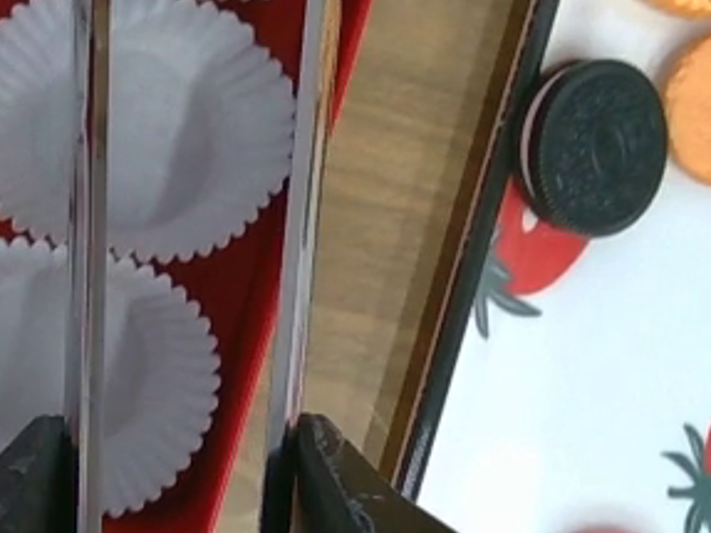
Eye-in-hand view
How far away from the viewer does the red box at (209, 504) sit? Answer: 8.4 in
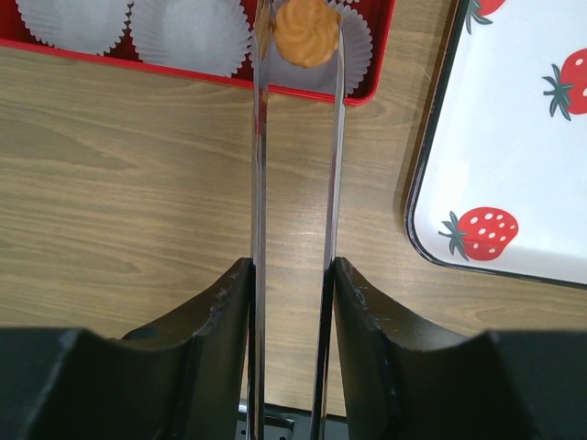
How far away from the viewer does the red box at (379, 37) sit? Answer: 8.8 in
